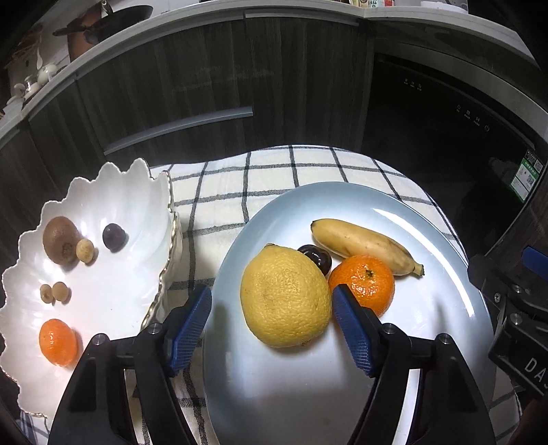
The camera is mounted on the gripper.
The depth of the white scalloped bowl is 15.3 cm.
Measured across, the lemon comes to 4.8 cm.
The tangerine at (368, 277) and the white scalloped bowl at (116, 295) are 21.1 cm apart.
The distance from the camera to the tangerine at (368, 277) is 11.9 cm.
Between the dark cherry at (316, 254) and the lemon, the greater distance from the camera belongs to the dark cherry.
